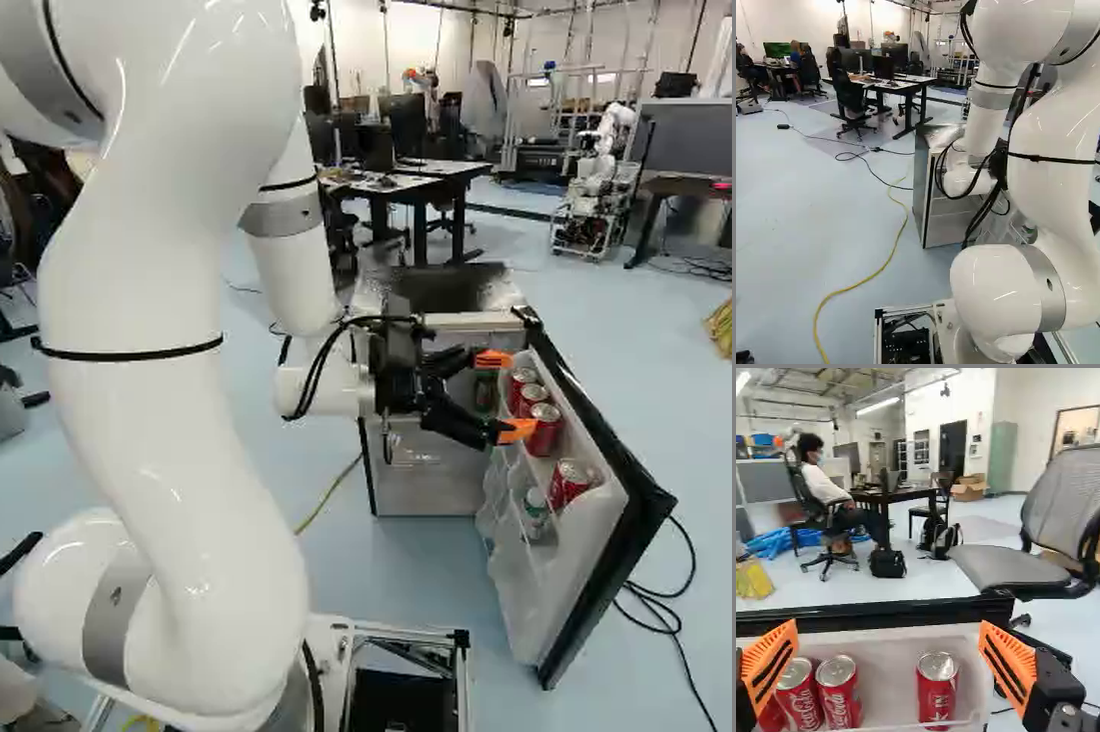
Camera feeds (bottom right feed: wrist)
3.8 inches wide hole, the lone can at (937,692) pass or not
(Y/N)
Y.
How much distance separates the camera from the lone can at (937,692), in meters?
About 0.295 meters.
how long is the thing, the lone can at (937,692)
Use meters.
About 0.091 meters.
